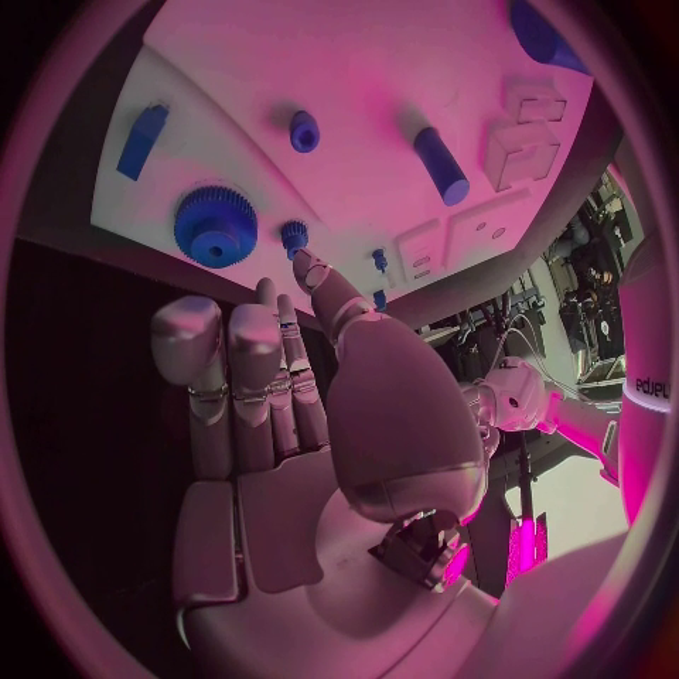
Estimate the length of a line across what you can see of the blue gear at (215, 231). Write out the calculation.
Actual size: about 4.7 cm
Edge pixels: (215, 187), (215, 268)
Size in the image = 268 - 187 = 81 px
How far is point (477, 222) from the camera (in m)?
0.164
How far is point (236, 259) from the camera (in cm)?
12.5
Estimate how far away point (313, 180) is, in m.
0.098
